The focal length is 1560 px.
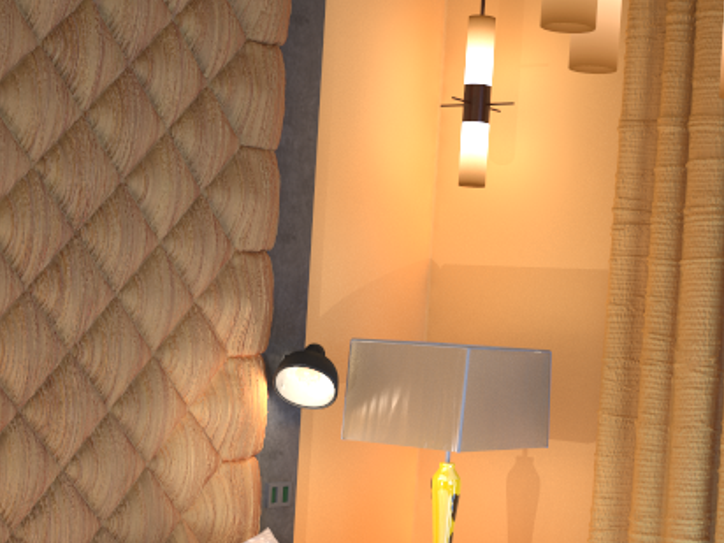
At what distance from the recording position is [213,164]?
4.26 m

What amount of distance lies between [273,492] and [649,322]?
121 cm

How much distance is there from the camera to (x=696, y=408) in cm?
440

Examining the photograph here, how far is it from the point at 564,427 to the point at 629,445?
34 centimetres

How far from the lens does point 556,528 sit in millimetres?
4898

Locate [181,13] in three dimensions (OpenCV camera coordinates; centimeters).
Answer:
(-47, -68, 419)

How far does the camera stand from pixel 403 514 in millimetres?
5181

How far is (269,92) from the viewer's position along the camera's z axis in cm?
441

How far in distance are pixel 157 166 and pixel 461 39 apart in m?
1.52

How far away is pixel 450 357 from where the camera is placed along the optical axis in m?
4.36

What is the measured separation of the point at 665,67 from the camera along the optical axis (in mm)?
4545

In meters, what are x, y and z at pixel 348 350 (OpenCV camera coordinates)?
(-0.04, 0.25, 4.92)

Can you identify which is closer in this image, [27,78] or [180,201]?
[27,78]

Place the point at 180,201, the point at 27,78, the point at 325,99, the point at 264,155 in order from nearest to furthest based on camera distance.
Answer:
the point at 27,78
the point at 180,201
the point at 264,155
the point at 325,99

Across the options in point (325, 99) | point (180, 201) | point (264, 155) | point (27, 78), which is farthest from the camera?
point (325, 99)

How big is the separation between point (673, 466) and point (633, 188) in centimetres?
83

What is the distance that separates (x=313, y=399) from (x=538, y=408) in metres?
0.68

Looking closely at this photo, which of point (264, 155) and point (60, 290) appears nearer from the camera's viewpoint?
point (60, 290)

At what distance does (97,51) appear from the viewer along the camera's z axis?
3909 millimetres

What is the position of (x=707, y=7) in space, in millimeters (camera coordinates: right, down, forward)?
(990, -754, 4467)

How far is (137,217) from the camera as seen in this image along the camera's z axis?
4044mm

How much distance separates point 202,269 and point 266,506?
2.50 ft
